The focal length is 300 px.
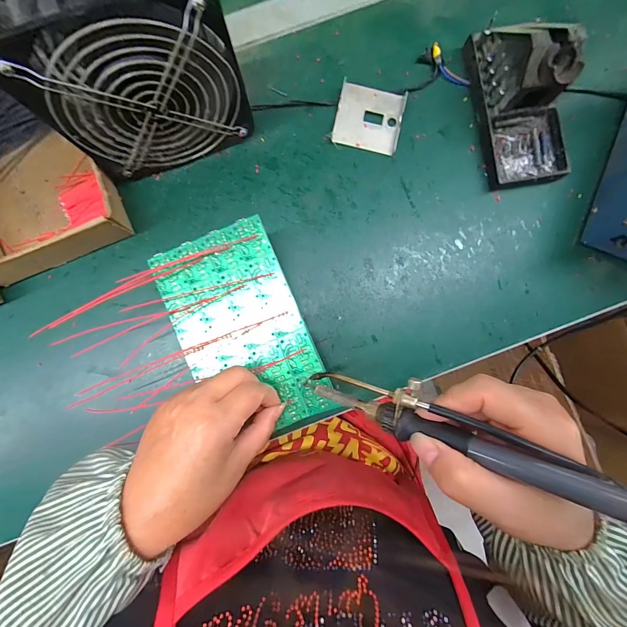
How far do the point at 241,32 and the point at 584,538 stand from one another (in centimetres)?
51.7

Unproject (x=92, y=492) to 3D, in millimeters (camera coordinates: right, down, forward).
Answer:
(-143, 116, 197)

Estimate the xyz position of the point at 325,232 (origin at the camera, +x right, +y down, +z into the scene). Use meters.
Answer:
(0.013, -0.086, 0.323)

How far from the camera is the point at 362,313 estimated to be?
0.318 m

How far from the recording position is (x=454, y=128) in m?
0.334

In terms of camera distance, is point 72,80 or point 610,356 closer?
point 72,80

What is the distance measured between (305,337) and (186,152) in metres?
0.225

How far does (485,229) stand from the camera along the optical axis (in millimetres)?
329

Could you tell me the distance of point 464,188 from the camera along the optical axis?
328mm

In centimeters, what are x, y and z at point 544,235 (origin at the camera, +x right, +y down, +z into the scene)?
(25.0, -8.5, 32.9)

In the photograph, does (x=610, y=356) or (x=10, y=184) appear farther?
(x=610, y=356)

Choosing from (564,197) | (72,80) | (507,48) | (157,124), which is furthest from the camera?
(564,197)

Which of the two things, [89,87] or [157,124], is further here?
[157,124]

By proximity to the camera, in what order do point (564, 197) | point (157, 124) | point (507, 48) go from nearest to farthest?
point (157, 124)
point (507, 48)
point (564, 197)

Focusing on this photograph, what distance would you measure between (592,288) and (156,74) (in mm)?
447

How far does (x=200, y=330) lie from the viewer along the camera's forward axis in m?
0.261

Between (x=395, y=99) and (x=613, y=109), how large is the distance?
24.7cm

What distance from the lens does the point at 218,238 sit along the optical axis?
0.264m

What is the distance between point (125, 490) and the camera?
0.190 m

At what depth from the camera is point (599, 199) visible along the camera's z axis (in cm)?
32.1

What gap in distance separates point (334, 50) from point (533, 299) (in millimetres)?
346

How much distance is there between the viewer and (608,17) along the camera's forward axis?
1.138 feet

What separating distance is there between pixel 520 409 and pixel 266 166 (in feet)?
1.020
